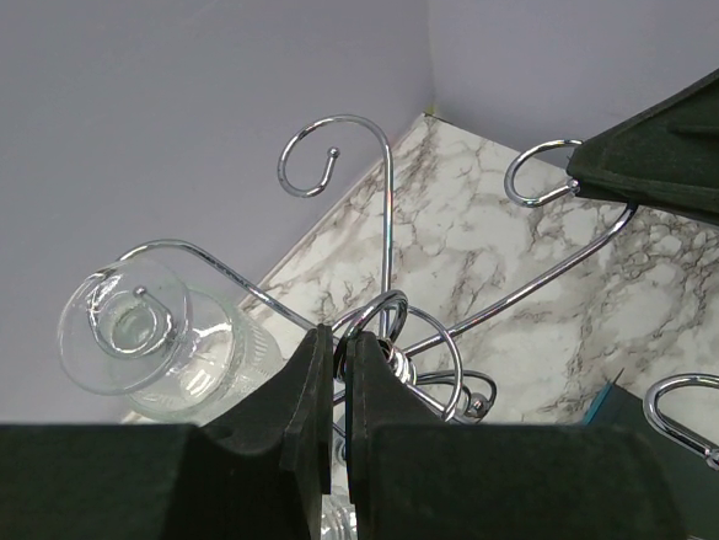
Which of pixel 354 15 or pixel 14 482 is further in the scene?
pixel 354 15

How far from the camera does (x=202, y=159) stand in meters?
0.469

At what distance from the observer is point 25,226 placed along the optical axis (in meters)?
0.374

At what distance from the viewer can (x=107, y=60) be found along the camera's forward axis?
14.31 inches

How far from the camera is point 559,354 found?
49.2cm

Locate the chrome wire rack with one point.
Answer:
(390, 225)

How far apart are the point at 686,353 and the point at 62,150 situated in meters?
0.589

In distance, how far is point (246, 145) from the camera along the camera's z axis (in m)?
0.504

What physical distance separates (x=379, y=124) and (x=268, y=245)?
0.226 metres

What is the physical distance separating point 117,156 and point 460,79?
47.3 cm

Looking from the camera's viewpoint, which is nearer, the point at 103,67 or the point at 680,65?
the point at 103,67

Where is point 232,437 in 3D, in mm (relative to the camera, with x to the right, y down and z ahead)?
(-18, 24, 68)

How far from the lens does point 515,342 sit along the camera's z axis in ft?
1.668

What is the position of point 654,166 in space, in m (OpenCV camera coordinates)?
(0.107, -0.038, 0.173)

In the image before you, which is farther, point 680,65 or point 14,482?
point 680,65

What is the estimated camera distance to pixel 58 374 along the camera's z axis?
0.458m

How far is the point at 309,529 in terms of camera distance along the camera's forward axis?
0.074 meters

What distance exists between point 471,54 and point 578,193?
1.661ft
